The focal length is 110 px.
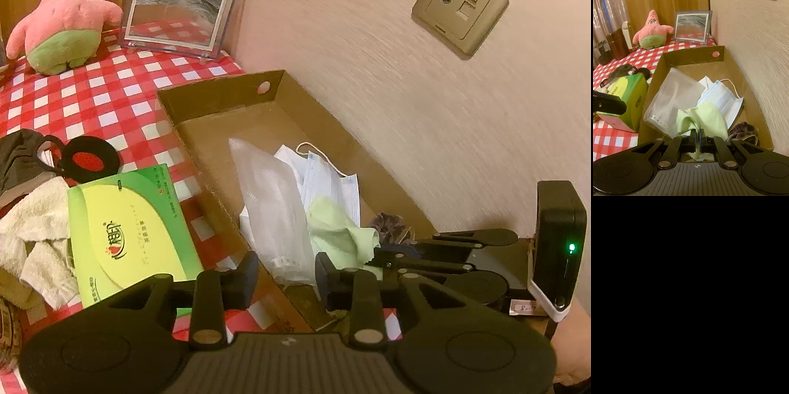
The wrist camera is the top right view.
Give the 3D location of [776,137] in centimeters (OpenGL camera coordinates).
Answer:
(12.4, -5.6, -12.3)

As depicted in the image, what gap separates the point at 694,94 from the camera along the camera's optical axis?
25.5 cm

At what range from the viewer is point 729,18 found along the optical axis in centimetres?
26.4

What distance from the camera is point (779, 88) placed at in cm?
11.7

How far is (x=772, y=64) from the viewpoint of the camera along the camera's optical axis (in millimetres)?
127

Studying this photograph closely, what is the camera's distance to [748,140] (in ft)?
0.52

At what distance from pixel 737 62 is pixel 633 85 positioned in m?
0.27

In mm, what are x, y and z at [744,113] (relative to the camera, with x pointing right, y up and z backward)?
(122, -35, -237)

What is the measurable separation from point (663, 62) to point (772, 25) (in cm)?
32.6

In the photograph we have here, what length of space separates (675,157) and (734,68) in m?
0.27

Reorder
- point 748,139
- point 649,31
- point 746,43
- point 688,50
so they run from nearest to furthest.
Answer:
point 748,139 → point 746,43 → point 688,50 → point 649,31

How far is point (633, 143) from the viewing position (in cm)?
22.8

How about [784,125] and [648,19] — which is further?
[648,19]

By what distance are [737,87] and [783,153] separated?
0.20 m

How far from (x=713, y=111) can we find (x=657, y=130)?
4.67 inches

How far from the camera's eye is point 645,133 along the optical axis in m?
0.19

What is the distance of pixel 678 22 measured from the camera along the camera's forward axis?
50.1 centimetres

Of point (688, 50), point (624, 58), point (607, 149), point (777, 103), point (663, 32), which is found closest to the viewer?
point (777, 103)

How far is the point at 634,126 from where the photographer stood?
0.782ft

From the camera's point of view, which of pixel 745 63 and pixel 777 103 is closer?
pixel 777 103

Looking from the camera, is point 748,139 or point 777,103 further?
point 748,139

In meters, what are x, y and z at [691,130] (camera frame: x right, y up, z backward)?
(0.000, -0.043, -0.146)

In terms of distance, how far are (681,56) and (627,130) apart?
28.8 centimetres
